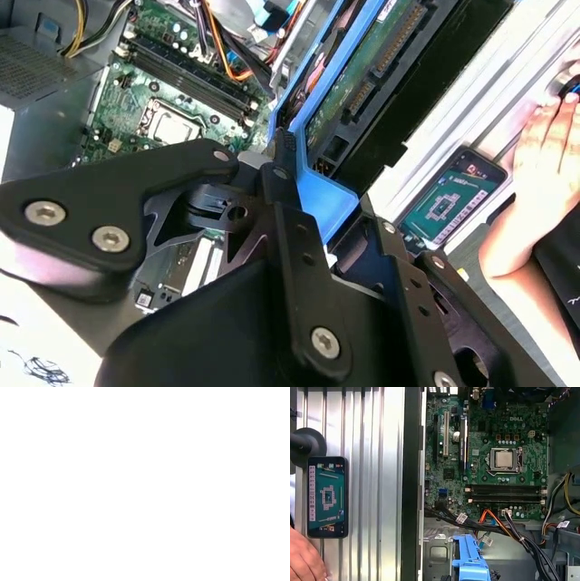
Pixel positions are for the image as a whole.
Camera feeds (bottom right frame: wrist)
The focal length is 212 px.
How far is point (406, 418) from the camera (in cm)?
26.3
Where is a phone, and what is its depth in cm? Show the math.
Location: (327, 496)
Endpoints: (327, 456), (327, 537)
Size in pixels = 537 - 456 = 81 px
Physical size ≈ 16.4 cm
Depth = focal length · physical size / size in pixels = 212 · 16.4 / 81 = 42.9 cm
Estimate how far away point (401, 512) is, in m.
0.263
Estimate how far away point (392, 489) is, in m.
0.435
